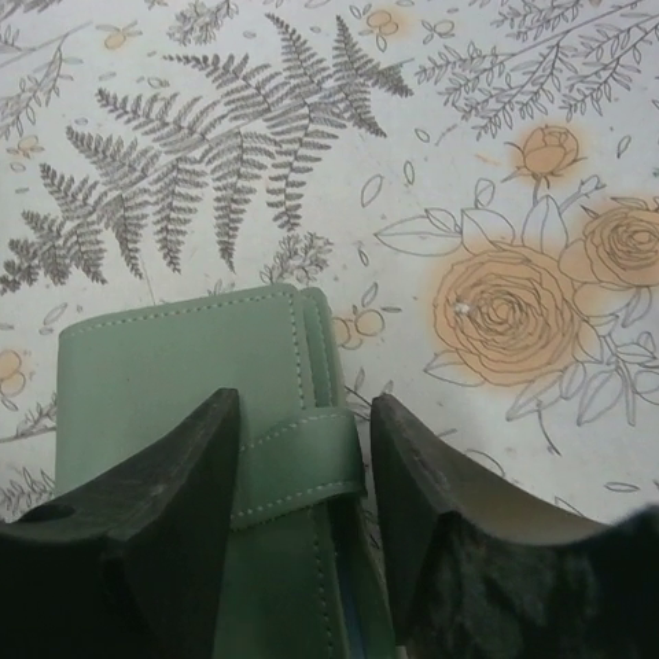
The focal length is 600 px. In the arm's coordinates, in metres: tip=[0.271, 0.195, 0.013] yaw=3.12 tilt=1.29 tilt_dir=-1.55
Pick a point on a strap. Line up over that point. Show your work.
Strap: pixel (299, 466)
Where the gripper would land: (304, 409)
Offset right in the image ≈ 0.000 m
Offset up in the image ≈ -0.016 m
Image right, in the arm's axes = (cos(yaw), sin(yaw)) = (cos(3.12), sin(3.12)) = (-1.000, 0.022)
Image up, in the arm's axes = (-sin(yaw), cos(yaw)) = (-0.022, -1.000)
Move = offset right * image right + offset up * image up = 0.000 * (-1.000, 0.022) + (-0.016) * (-0.022, -1.000) = (0.000, 0.016) m
Target = tip + move = (0.271, 0.195) + (0.000, 0.016) = (0.271, 0.211) m
Length of the move = sqrt(0.000^2 + 0.016^2) = 0.016 m
Lined up to begin with (within 0.02 m)? 0.016 < 0.02, so yes
